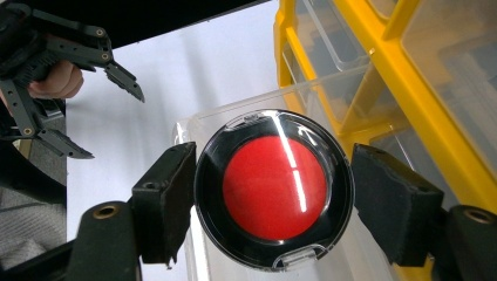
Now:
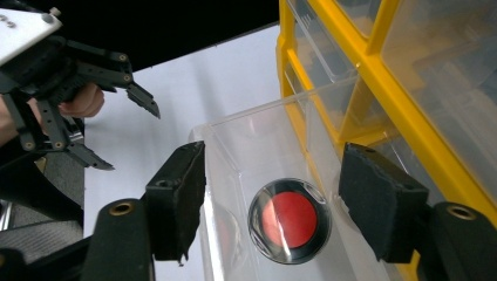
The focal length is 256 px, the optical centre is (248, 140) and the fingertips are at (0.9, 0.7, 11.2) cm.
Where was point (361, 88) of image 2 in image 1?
[372, 76]
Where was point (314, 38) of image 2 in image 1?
[319, 15]
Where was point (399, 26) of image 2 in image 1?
[429, 6]
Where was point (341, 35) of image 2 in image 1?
[353, 15]
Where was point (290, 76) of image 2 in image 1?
[288, 58]
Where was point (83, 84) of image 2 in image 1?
[55, 62]
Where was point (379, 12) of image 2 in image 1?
out of view
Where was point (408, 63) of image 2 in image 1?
[433, 51]
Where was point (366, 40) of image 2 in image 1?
[384, 22]
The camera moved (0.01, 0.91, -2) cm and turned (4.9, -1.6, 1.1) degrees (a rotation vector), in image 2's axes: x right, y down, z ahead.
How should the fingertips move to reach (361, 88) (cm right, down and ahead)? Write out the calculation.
In image 1: (372, 76)
Lens distortion: small
Without the rotation = (372, 76) rotated by (-4.9, 1.6, -1.1) degrees = (378, 96)
Parallax in x = 378 - 361 = 17 px
Pixels from centre = 378 - 248 = 130 px
Depth = (focal length * move right - pixels from centre * move ahead) / parallax = (256 * 0.01 - 130 * (-2)) / 17 = (2.56 - (-260)) / 17 = 262.56 / 17 = 15.4 cm
Right of the camera = (x - centre x) * depth / focal length = (361 - 248) * 15.4 / 256 = 6.8 cm
Down from the camera = (y - centre y) * depth / focal length = (88 - 140) * 15.4 / 256 = -3.1 cm
From the fingertips = (right, down, depth) - fingertips = (6.8, -3.1, 15.4) - (0.9, 0.7, 11.2) = (5.9, -3.8, 4.2) cm
Between the fingers? no
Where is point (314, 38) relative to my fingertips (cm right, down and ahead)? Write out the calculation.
In image 1: (319, 15)
Lens distortion: small
Without the rotation = (319, 15) rotated by (-4.9, 1.6, -1.1) degrees = (322, 39)
Parallax in x = 322 - 314 = 8 px, too small to triangulate
Estimated depth ~ 18.2 cm
Right of the camera = (x - centre x) * depth / focal length = (314 - 248) * 18.2 / 256 = 4.7 cm
Down from the camera = (y - centre y) * depth / focal length = (38 - 140) * 18.2 / 256 = -7.3 cm
From the fingertips = (right, down, depth) - fingertips = (4.7, -7.3, 18.2) - (0.9, 0.7, 11.2) = (3.8, -8.0, 7.0) cm
Between the fingers? no
